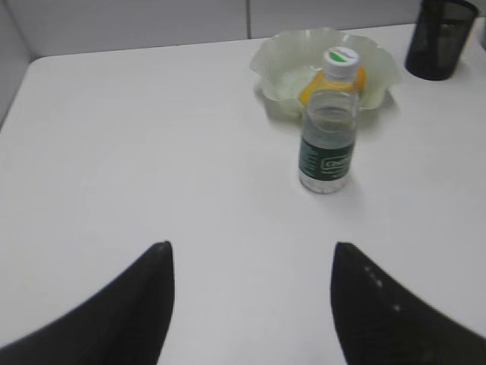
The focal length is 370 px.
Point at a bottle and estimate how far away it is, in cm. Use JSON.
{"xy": [329, 123], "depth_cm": 37.7}
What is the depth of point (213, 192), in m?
0.456
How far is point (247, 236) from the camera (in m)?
0.412
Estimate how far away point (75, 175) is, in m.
0.482
